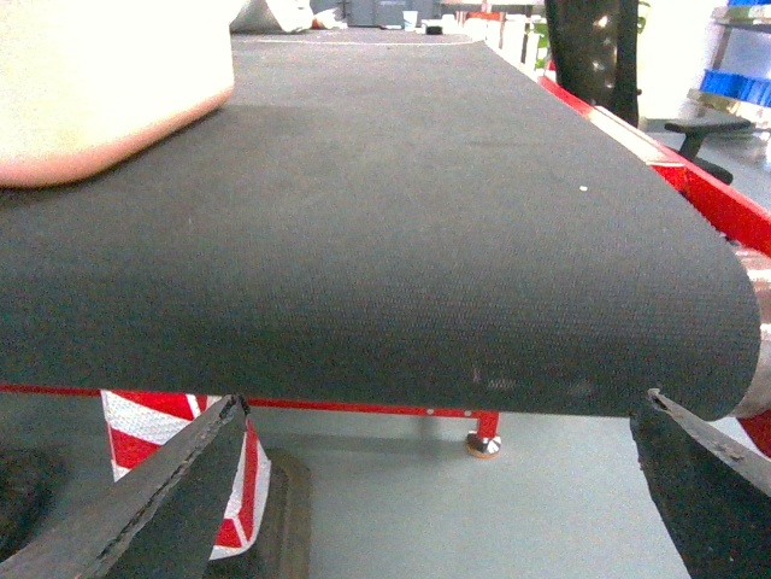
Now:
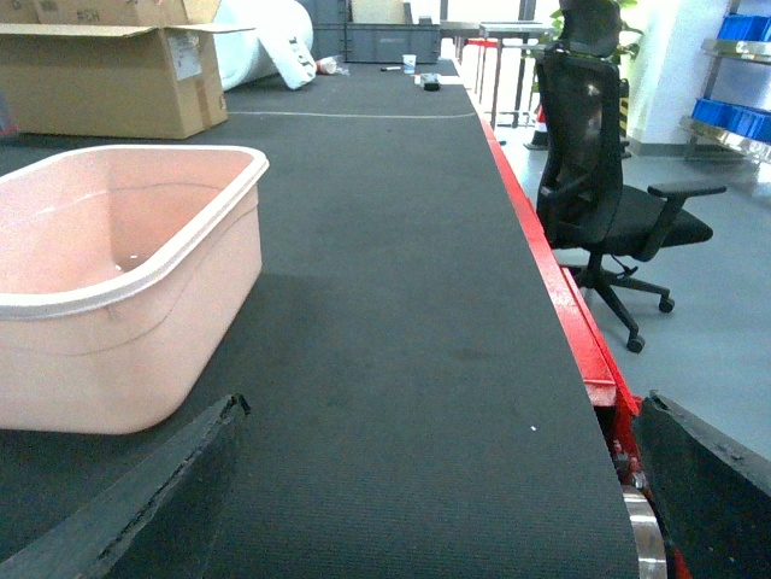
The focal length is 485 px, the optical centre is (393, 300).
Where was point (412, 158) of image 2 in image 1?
[414, 59]
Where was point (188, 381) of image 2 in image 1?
[115, 125]
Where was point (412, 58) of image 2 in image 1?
[413, 14]
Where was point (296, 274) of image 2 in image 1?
[277, 107]
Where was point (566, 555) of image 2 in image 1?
[654, 286]
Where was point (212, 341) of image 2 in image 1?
[157, 111]
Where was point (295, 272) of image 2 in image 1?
[276, 105]
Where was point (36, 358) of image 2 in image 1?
out of view
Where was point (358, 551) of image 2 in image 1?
[341, 281]
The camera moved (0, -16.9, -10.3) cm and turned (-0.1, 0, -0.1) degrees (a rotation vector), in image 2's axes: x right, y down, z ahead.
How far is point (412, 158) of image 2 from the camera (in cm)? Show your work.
Same point in image 1: (414, 59)
Lens distortion: small
Without the rotation = (414, 59) rotated by (0.1, 0, 0.1) degrees = (414, 58)
Shift in y = 58 - 158 = -100 px
Pixels from centre = 58 - 300 = -242 px
Depth = (focal length × move down - pixels from centre × move ahead) / shift = (485 × (-16.9) - (-242) × (-10.3)) / (-100) = (-8196.5 - 2492.6) / (-100) = -10689.1 / (-100) = 106.9 cm
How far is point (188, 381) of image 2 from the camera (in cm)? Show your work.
Same point in image 1: (115, 125)
Lens distortion: small
Without the rotation = (115, 125) rotated by (0.1, 0, 0.1) degrees = (115, 124)
Shift in y = 124 - 381 = -257 px
Pixels from centre = 124 - 300 = -176 px
Depth = (focal length × move down - pixels from centre × move ahead) / shift = (485 × (-16.9) - (-176) × (-10.3)) / (-257) = (-8196.5 - 1812.8) / (-257) = -10009.3 / (-257) = 38.9 cm
